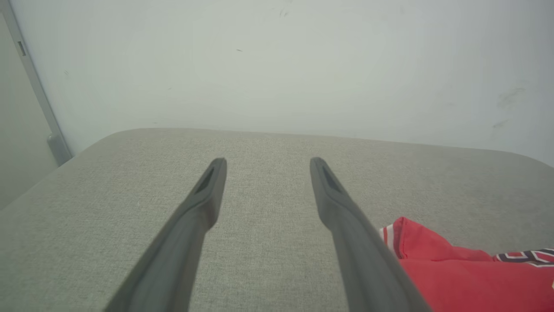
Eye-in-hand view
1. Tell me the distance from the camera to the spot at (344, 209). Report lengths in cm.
approximately 7.4 cm
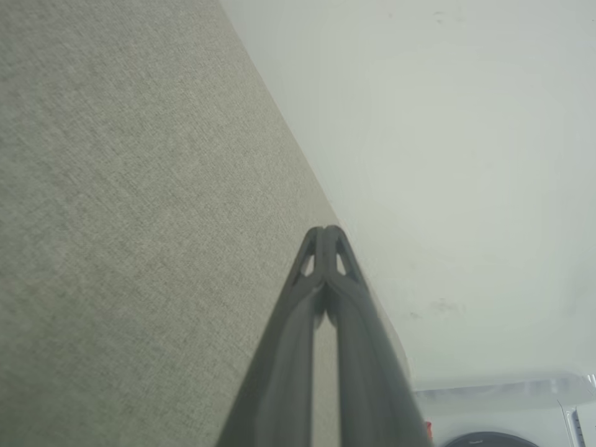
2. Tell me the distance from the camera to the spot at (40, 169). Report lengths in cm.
approximately 14.5 cm
